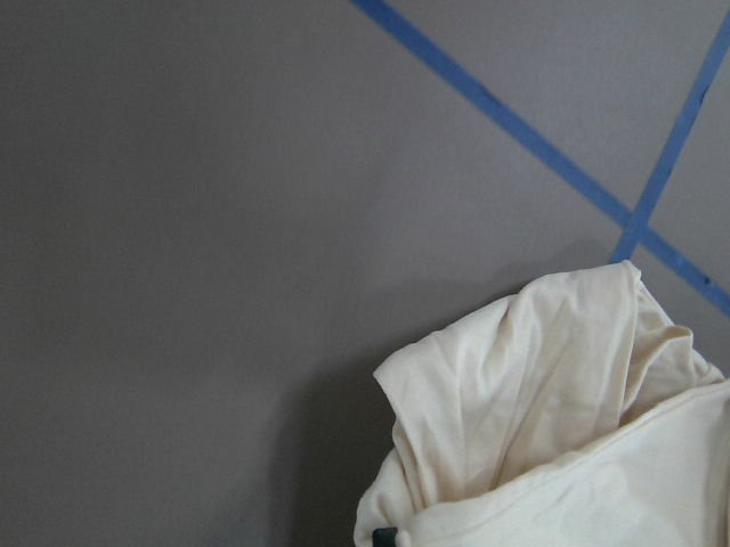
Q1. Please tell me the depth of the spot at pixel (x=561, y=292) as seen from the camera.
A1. 22.6 centimeters

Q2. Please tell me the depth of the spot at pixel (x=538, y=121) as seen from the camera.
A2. 24.7 centimeters

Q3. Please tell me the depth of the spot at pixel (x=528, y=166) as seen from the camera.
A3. 24.4 centimeters

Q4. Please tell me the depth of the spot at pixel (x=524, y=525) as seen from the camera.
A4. 19.9 centimeters

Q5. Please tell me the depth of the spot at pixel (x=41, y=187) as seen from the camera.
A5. 18.7 centimeters

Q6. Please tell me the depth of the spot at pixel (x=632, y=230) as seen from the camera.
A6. 25.8 centimeters

